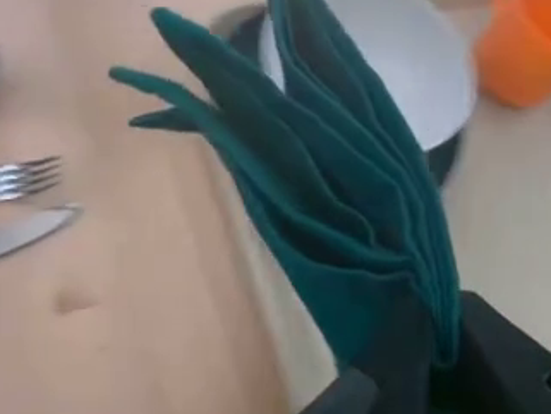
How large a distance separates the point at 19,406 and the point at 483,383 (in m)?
0.34

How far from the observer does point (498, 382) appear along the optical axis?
0.07m

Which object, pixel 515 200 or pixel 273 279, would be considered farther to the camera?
pixel 515 200

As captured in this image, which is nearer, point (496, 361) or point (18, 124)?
point (496, 361)

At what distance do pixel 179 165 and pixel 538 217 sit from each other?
0.966 ft

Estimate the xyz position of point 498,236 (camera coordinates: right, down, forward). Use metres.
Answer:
(0.183, 0.024, 0.434)

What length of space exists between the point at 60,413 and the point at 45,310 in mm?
64

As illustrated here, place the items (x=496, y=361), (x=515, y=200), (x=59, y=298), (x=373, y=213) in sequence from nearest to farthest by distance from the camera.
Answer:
(x=496, y=361), (x=373, y=213), (x=59, y=298), (x=515, y=200)

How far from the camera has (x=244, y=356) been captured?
373 millimetres

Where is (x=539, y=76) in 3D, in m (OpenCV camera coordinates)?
(0.221, -0.110, 0.441)

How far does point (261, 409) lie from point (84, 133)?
0.755 ft

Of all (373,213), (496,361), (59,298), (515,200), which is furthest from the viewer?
(515,200)

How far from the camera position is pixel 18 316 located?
1.211 ft

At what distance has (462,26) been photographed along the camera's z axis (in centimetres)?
51.4

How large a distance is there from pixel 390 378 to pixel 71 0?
465 millimetres

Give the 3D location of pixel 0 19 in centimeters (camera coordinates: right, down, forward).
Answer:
(-19.6, -13.5, 45.0)

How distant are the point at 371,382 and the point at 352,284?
46 millimetres

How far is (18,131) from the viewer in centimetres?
41.9

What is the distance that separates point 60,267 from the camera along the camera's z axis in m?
0.39

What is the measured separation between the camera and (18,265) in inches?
15.07

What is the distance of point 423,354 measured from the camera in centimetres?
7.5

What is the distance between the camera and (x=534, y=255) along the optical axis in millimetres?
430

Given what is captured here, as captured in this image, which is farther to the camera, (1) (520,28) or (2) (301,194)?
(1) (520,28)
